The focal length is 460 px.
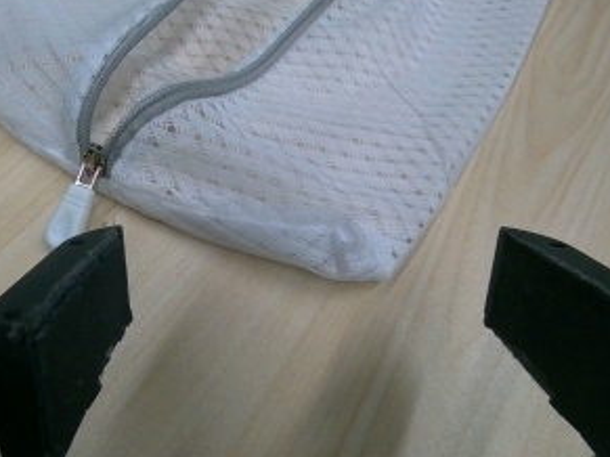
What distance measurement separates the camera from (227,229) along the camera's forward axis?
0.133 metres

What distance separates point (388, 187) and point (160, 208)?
0.241 ft

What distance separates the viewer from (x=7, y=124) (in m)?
0.142

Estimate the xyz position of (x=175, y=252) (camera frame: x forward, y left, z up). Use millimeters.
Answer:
(130, 38, -7)

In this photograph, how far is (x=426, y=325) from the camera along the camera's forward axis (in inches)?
5.15

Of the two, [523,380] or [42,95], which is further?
[42,95]

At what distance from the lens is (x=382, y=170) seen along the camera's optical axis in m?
0.155

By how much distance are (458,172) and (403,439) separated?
8.8 cm

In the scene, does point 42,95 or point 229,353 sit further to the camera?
point 42,95

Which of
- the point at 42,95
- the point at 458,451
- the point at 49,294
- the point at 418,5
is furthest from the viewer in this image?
the point at 418,5

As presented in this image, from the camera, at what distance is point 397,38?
0.190 metres

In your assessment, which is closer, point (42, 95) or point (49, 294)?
point (49, 294)

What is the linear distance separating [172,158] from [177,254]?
0.035 m

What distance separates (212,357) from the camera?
117 millimetres

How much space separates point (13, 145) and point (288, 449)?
0.123 meters

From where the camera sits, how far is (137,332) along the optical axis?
0.117 metres

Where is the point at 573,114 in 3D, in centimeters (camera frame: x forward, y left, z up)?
(18.2, -10.3, 4.4)

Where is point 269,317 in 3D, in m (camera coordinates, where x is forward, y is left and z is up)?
(0.125, 0.010, -0.024)

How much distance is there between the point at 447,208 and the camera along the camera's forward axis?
0.497 ft

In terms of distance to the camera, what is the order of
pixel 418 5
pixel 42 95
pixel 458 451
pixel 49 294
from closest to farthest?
pixel 49 294, pixel 458 451, pixel 42 95, pixel 418 5

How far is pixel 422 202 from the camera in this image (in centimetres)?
15.1

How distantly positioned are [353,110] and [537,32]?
10.2 centimetres

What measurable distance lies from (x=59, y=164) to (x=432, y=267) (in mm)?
120
